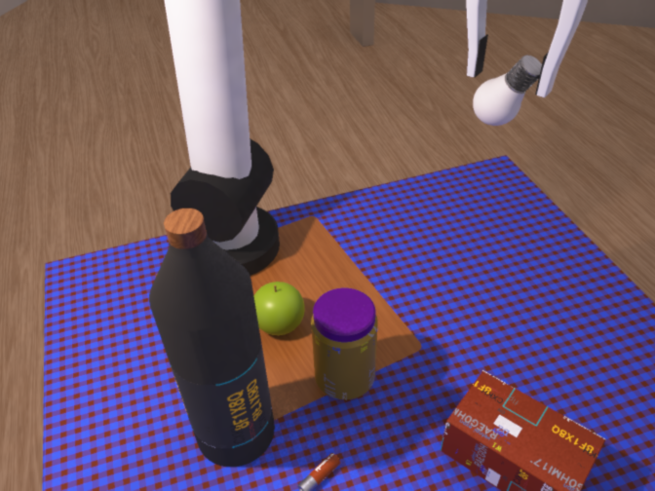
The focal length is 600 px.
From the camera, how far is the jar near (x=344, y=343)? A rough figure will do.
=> 24 inches or so.
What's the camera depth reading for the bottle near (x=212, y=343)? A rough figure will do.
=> Around 19 inches.
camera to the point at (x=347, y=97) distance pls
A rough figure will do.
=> 109 inches or so.
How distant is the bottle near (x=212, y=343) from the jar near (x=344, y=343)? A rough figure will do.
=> That's roughly 7 inches.
